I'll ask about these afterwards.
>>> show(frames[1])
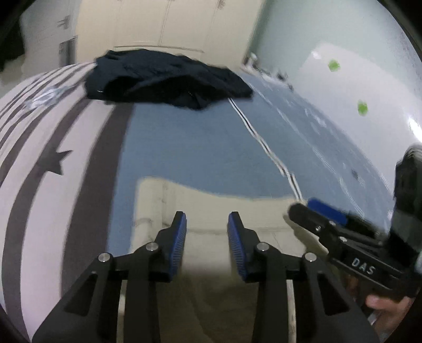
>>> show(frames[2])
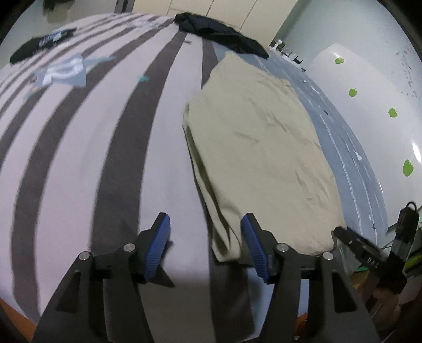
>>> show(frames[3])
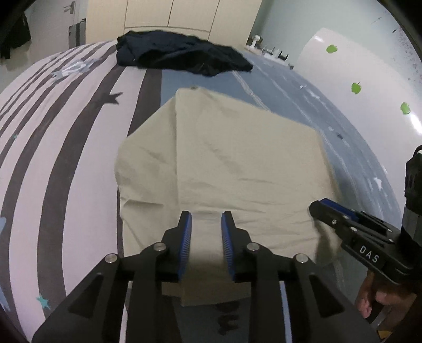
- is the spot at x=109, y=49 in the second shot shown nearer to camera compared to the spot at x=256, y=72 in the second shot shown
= Yes
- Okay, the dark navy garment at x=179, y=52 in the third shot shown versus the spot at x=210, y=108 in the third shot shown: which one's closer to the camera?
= spot at x=210, y=108 in the third shot shown
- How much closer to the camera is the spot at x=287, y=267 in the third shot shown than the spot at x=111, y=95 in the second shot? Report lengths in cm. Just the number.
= 10.5
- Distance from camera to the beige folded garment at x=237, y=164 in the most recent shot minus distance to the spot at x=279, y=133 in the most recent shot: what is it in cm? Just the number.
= -4.6
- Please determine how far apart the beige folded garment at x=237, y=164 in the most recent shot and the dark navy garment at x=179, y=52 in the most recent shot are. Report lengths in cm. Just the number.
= 36.2
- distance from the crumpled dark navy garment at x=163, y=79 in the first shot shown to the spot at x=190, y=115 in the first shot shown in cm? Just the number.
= 9.4
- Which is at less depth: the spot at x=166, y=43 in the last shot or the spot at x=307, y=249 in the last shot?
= spot at x=307, y=249 in the last shot
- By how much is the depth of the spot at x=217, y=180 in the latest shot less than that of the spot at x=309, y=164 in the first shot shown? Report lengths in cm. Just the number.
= 12.0
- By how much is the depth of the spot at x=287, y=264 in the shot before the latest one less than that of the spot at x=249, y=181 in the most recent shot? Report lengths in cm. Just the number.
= 9.7
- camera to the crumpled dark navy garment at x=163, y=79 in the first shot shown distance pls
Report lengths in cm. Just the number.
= 26.6
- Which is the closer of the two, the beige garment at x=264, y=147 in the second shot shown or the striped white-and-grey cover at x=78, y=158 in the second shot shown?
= striped white-and-grey cover
